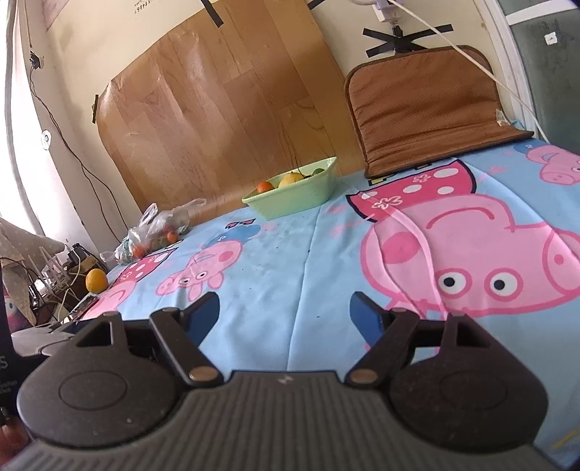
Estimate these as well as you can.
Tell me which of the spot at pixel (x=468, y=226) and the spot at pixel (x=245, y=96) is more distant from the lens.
The spot at pixel (x=245, y=96)
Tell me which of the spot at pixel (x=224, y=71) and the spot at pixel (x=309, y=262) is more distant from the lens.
The spot at pixel (x=224, y=71)
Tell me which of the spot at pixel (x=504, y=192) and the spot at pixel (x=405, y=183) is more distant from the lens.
The spot at pixel (x=405, y=183)
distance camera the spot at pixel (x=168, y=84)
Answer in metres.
0.616 m
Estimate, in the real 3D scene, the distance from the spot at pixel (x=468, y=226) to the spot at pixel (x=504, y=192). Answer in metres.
0.080 m
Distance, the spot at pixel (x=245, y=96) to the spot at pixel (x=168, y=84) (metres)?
0.240 m
